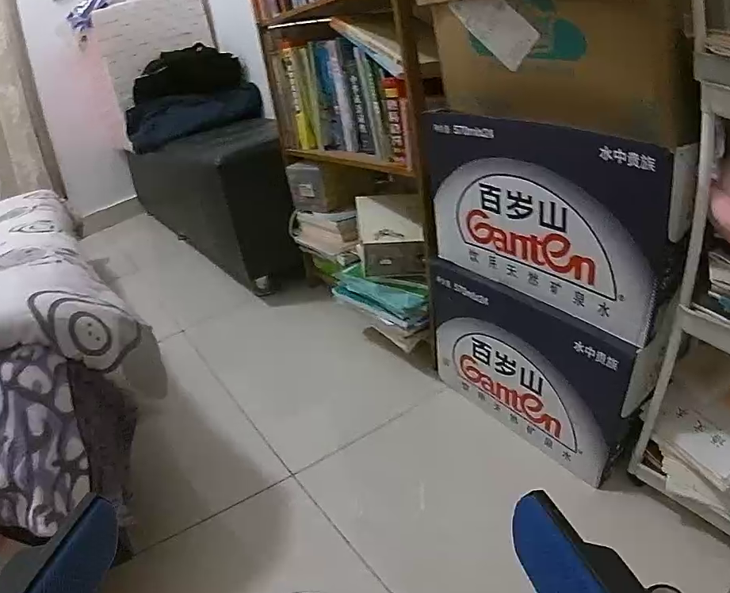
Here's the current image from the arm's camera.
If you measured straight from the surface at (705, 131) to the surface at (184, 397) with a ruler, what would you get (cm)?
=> 97.1 cm
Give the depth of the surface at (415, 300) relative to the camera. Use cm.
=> 86.1 cm
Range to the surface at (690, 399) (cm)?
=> 57.4 cm
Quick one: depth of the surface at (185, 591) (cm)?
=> 53.9 cm
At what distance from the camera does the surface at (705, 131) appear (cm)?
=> 38.8 cm
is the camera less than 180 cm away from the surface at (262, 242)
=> yep
